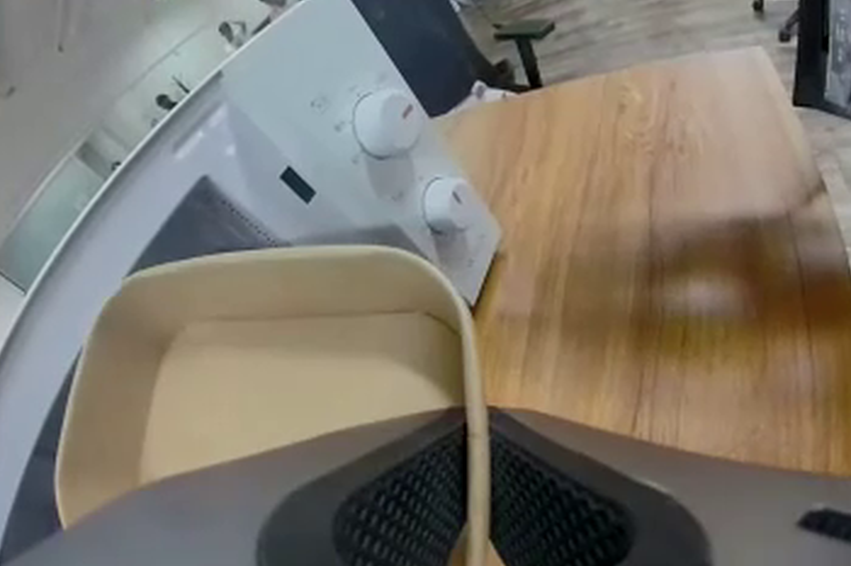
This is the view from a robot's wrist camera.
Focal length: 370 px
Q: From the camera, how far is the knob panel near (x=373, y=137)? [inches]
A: 7.9 in.
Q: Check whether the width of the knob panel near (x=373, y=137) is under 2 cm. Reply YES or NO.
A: NO
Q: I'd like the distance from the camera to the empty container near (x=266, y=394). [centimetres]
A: 12.8 cm, roughly.
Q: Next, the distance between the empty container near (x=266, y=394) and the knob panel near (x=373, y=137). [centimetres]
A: Somewhere around 14.2 cm.
